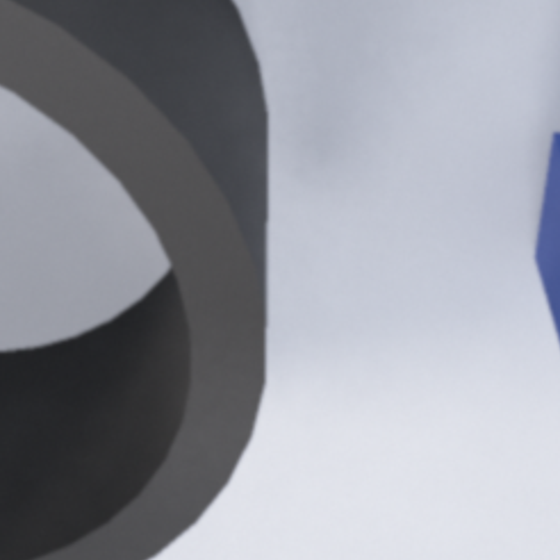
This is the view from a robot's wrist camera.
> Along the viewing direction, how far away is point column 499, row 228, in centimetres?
Relative to the camera, point column 499, row 228 sits at a depth of 18.2 centimetres.
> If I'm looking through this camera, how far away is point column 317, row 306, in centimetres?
In this image, the depth of point column 317, row 306 is roughly 19.0 centimetres.
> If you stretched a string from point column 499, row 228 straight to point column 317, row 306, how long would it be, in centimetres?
The estimated distance from point column 317, row 306 to point column 499, row 228 is 3.0 centimetres.
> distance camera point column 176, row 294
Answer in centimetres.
From the viewpoint of this photo, point column 176, row 294 is 17.4 centimetres away.
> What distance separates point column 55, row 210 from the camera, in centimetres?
The picture puts point column 55, row 210 at a depth of 17.9 centimetres.
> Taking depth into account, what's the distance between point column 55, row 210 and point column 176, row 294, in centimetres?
distance from point column 55, row 210 to point column 176, row 294 is roughly 2.3 centimetres
